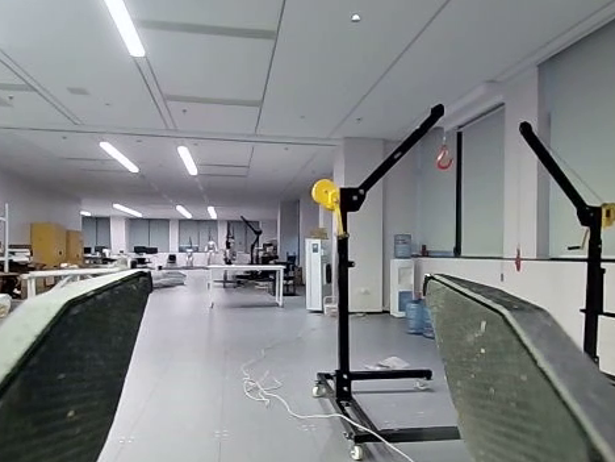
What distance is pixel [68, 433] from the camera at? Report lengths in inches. 2.4 in.
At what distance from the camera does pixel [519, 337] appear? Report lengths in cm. 6.2 cm.
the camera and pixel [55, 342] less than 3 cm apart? No.
